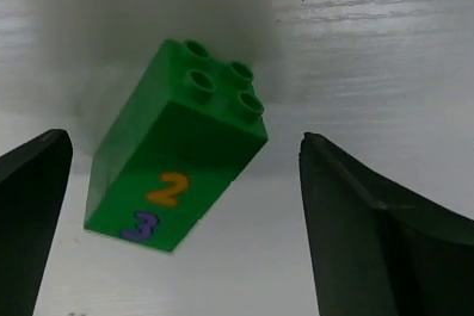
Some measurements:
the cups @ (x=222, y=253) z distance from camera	No cups visible
